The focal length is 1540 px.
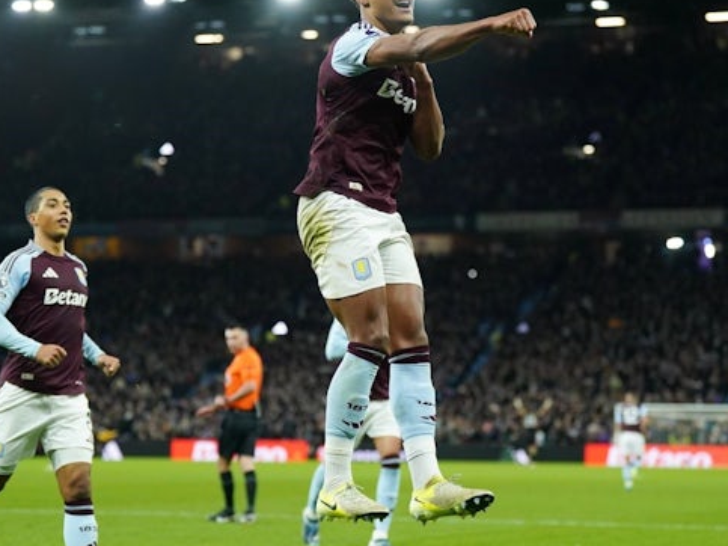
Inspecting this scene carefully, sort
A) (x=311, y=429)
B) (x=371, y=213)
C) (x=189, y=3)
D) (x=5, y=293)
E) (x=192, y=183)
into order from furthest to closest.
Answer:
(x=192, y=183) > (x=311, y=429) > (x=189, y=3) > (x=5, y=293) > (x=371, y=213)

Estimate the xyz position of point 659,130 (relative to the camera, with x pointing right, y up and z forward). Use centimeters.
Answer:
(1018, 491, 5309)

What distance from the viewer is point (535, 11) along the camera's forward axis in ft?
130

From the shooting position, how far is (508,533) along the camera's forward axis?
17016 millimetres

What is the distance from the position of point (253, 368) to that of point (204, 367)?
3472 cm

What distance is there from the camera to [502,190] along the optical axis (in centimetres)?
5337

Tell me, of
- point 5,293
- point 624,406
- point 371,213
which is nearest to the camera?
point 371,213

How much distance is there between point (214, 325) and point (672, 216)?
16598 mm

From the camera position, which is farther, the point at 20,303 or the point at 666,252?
the point at 666,252

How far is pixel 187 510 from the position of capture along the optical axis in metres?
20.9

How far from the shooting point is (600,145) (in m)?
53.8

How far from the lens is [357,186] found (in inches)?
284

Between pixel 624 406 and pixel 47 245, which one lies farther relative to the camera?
pixel 624 406

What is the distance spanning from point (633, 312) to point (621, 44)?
34.4 ft

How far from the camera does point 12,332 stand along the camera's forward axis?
970 centimetres

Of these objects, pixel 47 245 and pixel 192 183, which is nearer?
pixel 47 245

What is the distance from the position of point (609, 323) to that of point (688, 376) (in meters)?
3.95

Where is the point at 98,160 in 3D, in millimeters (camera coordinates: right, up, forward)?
(-9993, 4230, 57767)

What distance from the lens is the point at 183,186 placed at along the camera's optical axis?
56.8 meters

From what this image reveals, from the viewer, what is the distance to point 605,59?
55.6m

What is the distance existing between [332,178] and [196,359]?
154ft

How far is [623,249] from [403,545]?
40.0 meters

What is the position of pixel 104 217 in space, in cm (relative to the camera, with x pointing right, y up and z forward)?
(-950, 202, 5619)
